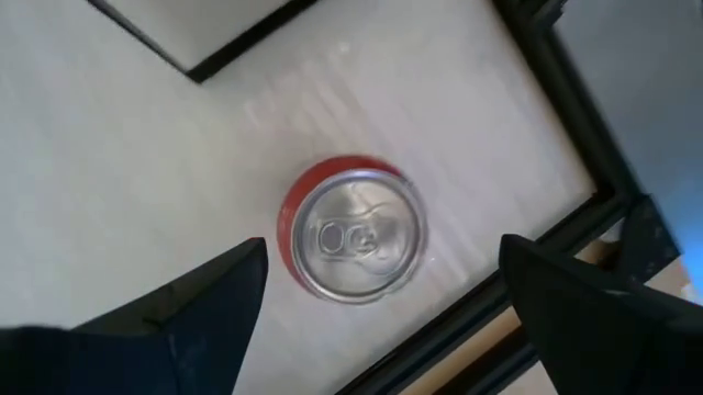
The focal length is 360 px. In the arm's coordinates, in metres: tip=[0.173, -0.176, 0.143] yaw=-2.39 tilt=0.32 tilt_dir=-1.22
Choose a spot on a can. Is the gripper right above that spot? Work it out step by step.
Can: pixel (353, 221)
Where the gripper would land: (366, 238)
Gap right in the picture ≈ -0.006 m
Gap up in the picture ≈ 0.007 m
Picture right, in the arm's axes = (cos(yaw), sin(yaw)) = (cos(-2.39), sin(-2.39)) = (-0.731, -0.683)
Picture up, in the arm's axes = (-sin(yaw), cos(yaw)) = (0.683, -0.731)
Move = gap right × picture right + gap up × picture up = -0.006 × (-0.731, -0.683) + 0.007 × (0.683, -0.731) = (0.009, -0.001) m
Target = tip + move = (0.173, -0.176) + (0.009, -0.001) = (0.182, -0.177) m
Distance to move = √(0.009² + (-0.001)²) = 0.009 m
Lined up (within 0.02 m)? 0.009 < 0.02, so yes
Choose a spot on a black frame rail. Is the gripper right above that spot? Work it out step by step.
Black frame rail: pixel (618, 201)
Where the gripper would land: (366, 238)
Gap right in the picture ≈ 0.231 m
Gap up in the picture ≈ 0.004 m
Picture right, in the arm's axes = (cos(yaw), sin(yaw)) = (cos(-2.39), sin(-2.39)) = (-0.731, -0.683)
Picture up, in the arm's axes = (-sin(yaw), cos(yaw)) = (0.683, -0.731)
Move = gap right × picture right + gap up × picture up = 0.231 × (-0.731, -0.683) + 0.004 × (0.683, -0.731) = (-0.166, -0.161) m
Target = tip + move = (0.173, -0.176) + (-0.166, -0.161) = (0.007, -0.337) m
Distance to move = √((-0.166)² + (-0.161)²) = 0.231 m
Lined up (within 0.02 m)? 0.231 ≥ 0.02, so no
